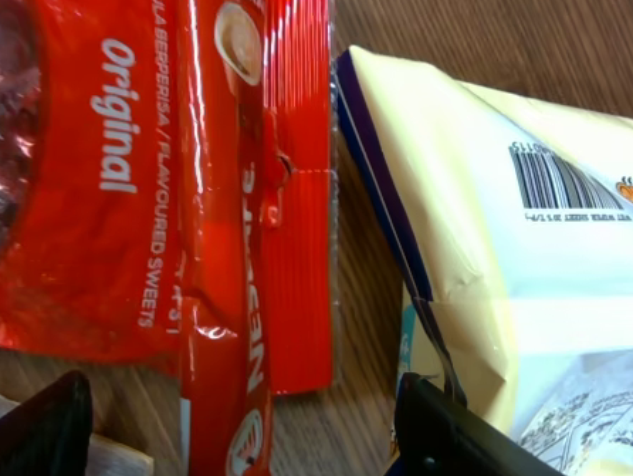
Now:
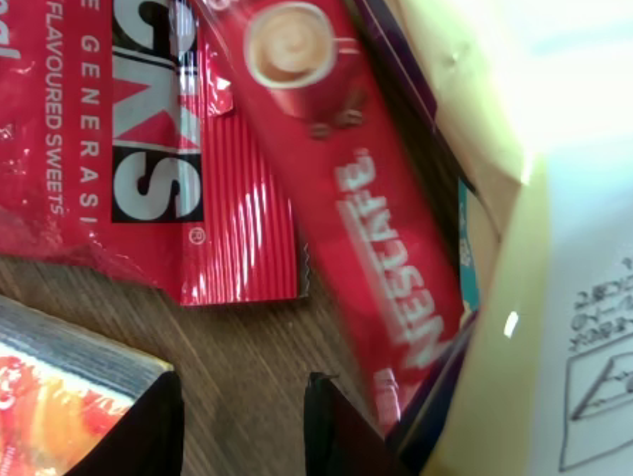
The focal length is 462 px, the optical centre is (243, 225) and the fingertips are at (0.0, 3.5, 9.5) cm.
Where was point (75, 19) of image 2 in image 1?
[180, 157]
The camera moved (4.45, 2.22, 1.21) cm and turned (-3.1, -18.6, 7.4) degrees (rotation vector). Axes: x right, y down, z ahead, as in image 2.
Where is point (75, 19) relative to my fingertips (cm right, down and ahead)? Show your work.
Same point in image 1: (180, 157)
Lens distortion: small
Corrected for the turn = (180, 157) rotated by (3.1, 18.6, -7.4) degrees = (321, 130)
Disparity in x = 321 - 75 = 246 px
Pixels from centre = 321 - 243 = 78 px
Depth = (focal length · move right - pixels from centre · move ahead) / disparity = (462 · 4.45 - 78 · 1.21) / 246 = (2055.9 - 94.38) / 246 = 1961.52 / 246 = 8.0 cm
Right of the camera = (x - centre x) · depth / focal length = (75 - 243) · 8.0 / 462 = -2.9 cm
Down from the camera = (y - centre y) · depth / focal length = (19 - 225) · 8.0 / 462 = -3.6 cm
From the fingertips = (right, down, depth) - fingertips = (-2.9, -3.6, 8.0) - (0.0, 3.5, 9.5) = (-2.9, -7.1, -1.5) cm
Is that point where the fingertips would close? no
